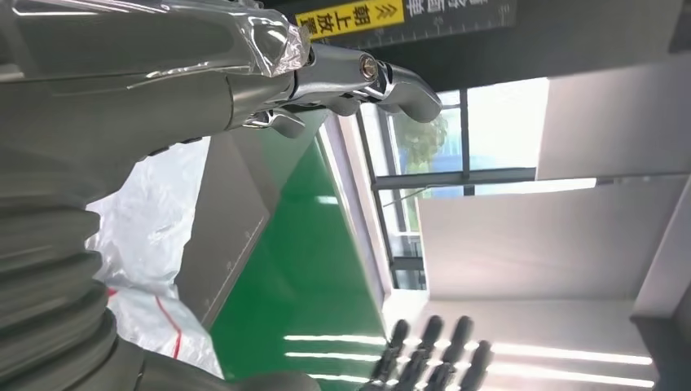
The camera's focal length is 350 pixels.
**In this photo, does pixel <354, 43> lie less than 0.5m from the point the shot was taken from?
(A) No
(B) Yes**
B

